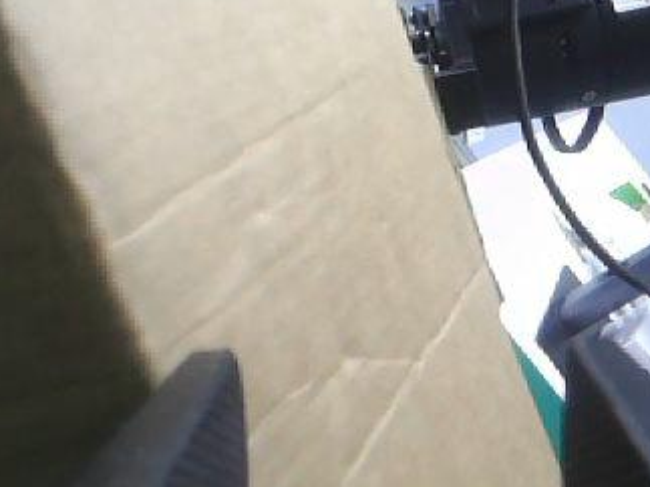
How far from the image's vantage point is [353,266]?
0.544 feet

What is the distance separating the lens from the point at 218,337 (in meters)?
0.129

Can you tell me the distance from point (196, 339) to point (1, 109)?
3.6 cm

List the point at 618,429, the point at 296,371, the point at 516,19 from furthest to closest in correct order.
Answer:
the point at 516,19
the point at 296,371
the point at 618,429

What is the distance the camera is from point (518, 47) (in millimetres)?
404

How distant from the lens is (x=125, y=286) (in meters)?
0.115

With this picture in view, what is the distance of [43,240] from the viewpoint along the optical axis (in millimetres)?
111

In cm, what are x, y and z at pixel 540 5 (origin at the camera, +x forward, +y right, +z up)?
(40.3, 8.9, 9.9)

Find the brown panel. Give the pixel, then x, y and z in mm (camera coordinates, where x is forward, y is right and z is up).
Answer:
(121, 121), at (120, -24, 15)

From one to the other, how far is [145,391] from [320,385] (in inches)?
1.54

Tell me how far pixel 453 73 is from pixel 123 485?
348mm

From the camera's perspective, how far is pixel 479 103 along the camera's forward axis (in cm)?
42.2

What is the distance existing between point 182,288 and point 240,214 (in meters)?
0.019

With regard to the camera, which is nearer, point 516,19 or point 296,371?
point 296,371

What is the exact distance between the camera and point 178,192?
12.7 cm

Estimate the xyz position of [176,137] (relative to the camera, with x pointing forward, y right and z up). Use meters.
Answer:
(0.130, -0.019, 0.014)

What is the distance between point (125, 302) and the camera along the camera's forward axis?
114 millimetres
